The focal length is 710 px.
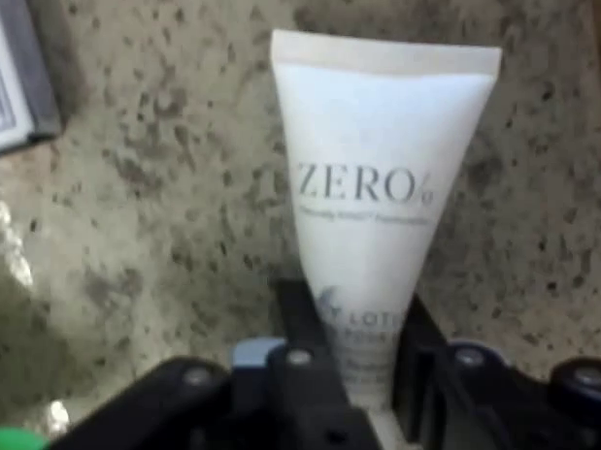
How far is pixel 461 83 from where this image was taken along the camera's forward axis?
14.0 centimetres

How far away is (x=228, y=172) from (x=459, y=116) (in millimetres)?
61

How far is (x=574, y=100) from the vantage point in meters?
0.189

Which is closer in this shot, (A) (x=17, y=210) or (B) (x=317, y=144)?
(B) (x=317, y=144)

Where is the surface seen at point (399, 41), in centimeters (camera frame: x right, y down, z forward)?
(2.4, -4.5, 18.1)

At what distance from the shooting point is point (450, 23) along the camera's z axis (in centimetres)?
18.3

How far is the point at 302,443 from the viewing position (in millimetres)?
95

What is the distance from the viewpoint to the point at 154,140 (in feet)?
0.575

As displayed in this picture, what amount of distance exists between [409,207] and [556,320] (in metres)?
0.073

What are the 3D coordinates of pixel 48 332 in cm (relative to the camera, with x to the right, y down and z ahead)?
(-6.5, 2.8, 17.6)

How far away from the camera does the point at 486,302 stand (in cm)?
19.1

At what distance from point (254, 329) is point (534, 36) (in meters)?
0.101

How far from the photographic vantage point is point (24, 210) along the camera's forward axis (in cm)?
17.2

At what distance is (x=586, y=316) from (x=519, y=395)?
0.085 metres

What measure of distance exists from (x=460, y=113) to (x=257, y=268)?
0.066m

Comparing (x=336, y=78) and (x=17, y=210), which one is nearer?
(x=336, y=78)

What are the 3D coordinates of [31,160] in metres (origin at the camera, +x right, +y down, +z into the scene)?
(-0.067, -0.016, 0.171)

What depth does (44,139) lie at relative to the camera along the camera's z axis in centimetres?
16.2

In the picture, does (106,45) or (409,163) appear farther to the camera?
(106,45)

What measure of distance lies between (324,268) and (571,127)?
81 millimetres

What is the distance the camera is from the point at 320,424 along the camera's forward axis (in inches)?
3.95
